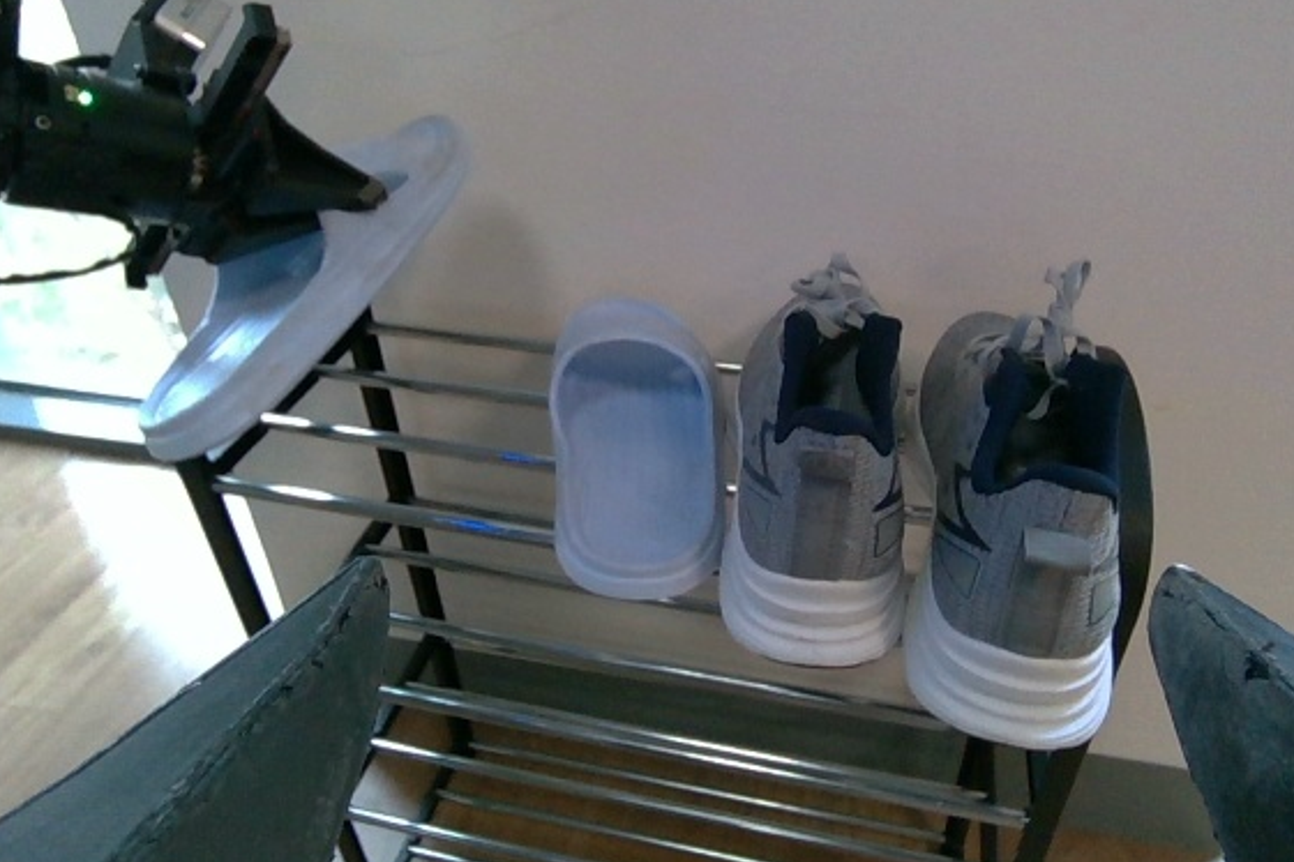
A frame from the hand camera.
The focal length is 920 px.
Does the placed shoe near (815, 563) fit in 100 mm of space side to side?
Answer: Yes
